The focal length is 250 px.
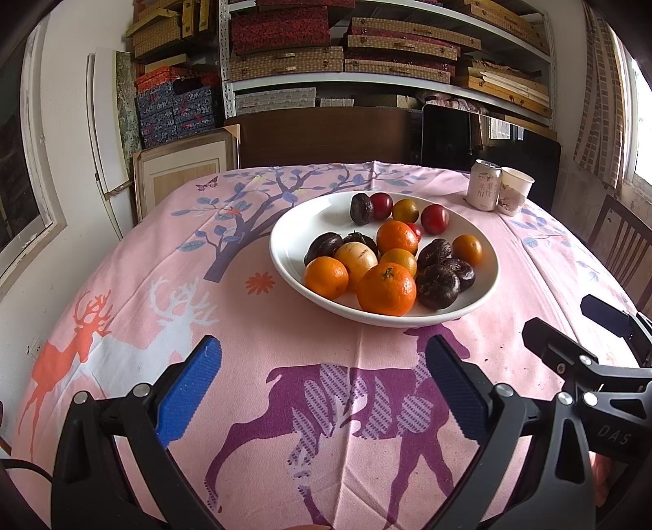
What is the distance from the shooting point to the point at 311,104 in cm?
100.8

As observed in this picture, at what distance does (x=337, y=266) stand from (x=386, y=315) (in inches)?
2.18

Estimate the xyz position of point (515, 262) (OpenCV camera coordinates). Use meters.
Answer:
(0.264, -0.008, 0.270)

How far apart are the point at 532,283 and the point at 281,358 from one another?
12.02 inches

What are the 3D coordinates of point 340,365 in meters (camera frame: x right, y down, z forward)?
(0.013, 0.074, 0.181)

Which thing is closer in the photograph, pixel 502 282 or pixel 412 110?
pixel 502 282

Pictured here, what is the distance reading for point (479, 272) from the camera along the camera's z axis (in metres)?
0.229

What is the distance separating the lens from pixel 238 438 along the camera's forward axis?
0.132 metres

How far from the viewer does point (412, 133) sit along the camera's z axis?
3.312ft

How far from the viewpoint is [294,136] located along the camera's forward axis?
41.01 inches

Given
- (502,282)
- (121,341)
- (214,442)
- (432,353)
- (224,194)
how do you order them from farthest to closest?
(224,194)
(502,282)
(121,341)
(214,442)
(432,353)

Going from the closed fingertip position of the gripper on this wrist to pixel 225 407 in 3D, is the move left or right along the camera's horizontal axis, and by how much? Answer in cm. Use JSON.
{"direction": "left", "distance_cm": 6.9}

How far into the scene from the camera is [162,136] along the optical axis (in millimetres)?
1059

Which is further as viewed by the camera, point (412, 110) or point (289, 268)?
point (412, 110)

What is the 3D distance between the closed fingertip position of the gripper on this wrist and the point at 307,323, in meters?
0.084

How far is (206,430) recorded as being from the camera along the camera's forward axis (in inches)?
5.28

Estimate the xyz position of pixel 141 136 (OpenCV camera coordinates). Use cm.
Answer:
(-107.7, -78.5, 104.4)

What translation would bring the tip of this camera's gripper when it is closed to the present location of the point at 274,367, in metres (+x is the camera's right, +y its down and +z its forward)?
(-0.037, 0.041, 0.049)

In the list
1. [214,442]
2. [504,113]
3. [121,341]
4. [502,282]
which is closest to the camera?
[214,442]

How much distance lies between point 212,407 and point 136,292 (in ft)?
0.580

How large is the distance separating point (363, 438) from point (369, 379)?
0.152 ft

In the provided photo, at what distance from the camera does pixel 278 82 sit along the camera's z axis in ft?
2.959

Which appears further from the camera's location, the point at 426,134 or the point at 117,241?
the point at 117,241

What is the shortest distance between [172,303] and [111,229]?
48.88 inches

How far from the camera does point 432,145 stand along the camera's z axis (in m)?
0.962

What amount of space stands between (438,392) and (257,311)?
170 millimetres

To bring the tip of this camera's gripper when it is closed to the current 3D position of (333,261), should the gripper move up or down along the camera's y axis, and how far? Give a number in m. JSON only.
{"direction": "up", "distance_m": 0.040}
